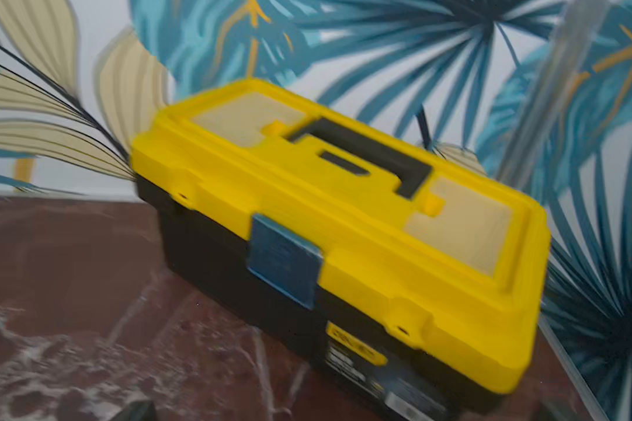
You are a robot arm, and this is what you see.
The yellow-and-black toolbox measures 217mm across.
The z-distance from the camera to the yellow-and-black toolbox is 273mm.
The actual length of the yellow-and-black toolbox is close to 339mm.
